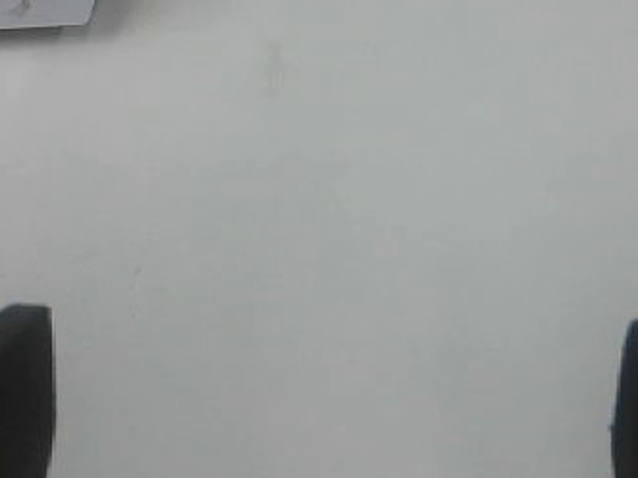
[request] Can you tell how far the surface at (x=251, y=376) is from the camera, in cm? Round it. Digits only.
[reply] 39
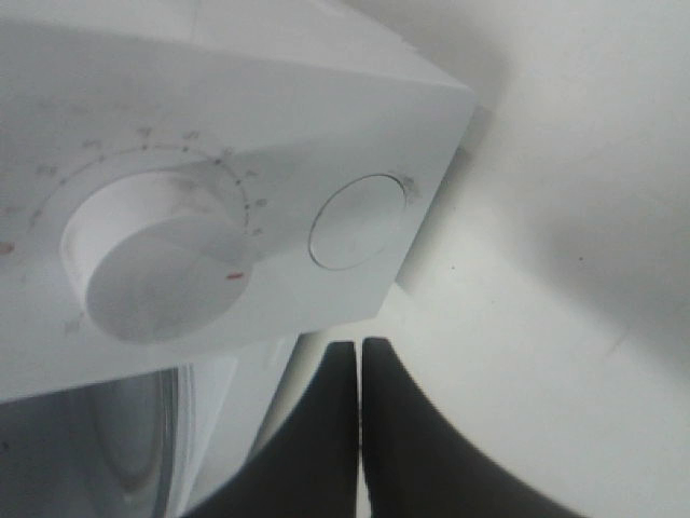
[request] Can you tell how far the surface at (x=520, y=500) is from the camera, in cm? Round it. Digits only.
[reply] 7
